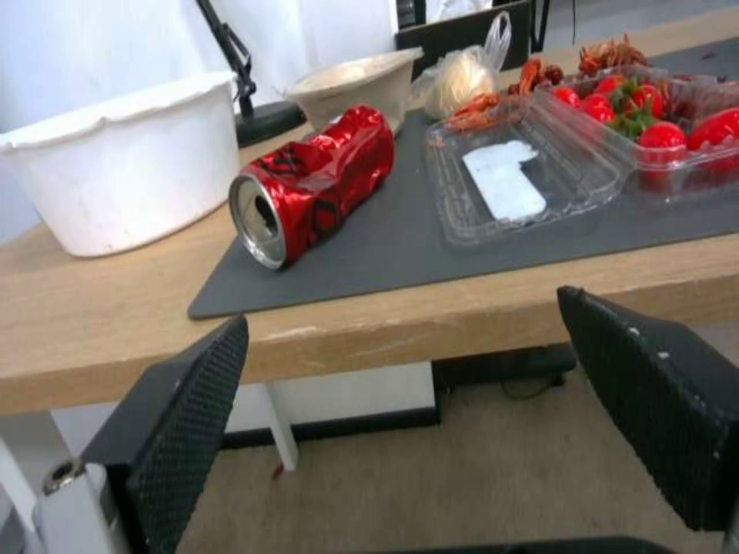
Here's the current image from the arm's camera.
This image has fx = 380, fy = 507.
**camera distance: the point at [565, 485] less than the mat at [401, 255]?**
No

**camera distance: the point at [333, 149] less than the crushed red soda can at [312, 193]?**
No

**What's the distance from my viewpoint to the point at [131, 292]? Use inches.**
Approx. 12.1in

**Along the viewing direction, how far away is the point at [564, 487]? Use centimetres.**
Approx. 91.7cm

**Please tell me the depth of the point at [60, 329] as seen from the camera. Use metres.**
Approx. 0.289m

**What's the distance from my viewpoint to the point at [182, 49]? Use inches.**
Approx. 30.0in

